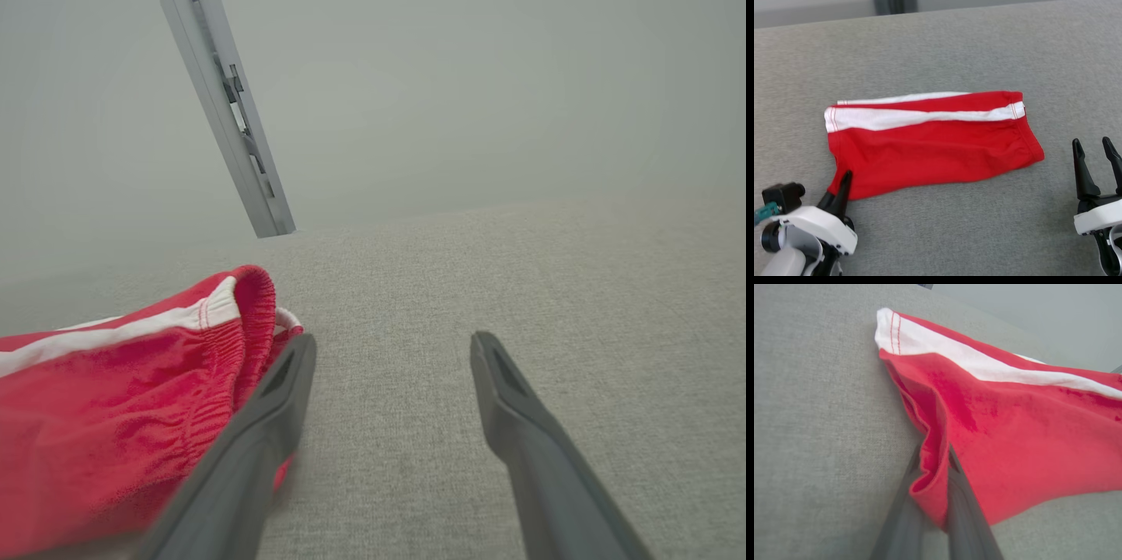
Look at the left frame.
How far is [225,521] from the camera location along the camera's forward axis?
57mm

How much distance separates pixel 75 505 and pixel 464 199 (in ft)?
2.010

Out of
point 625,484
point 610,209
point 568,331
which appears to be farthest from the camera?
point 610,209

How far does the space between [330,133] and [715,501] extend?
601 millimetres

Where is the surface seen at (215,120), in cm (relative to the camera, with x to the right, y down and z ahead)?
(-23.7, -23.8, 60.2)

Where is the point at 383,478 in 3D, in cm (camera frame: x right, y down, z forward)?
(0.4, 7.8, 14.5)

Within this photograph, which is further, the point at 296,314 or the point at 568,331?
the point at 296,314

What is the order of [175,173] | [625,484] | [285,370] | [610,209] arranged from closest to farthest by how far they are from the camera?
[285,370] → [625,484] → [610,209] → [175,173]

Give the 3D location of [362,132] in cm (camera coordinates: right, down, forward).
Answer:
(-1.8, -22.3, 60.0)

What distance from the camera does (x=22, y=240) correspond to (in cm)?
72.7

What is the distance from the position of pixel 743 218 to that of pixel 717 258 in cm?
8.0

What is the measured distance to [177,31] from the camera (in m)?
0.539

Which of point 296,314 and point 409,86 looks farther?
point 409,86

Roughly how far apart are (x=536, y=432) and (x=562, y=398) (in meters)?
0.110

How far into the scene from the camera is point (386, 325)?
221 mm

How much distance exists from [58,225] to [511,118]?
0.795 meters

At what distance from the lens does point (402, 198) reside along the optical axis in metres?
0.654

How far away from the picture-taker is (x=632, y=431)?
0.144 metres

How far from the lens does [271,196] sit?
2.215ft

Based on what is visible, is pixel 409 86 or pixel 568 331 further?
pixel 409 86

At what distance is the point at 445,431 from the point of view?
0.157 metres

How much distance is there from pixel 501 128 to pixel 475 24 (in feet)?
0.457

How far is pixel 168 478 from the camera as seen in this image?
5.31 inches
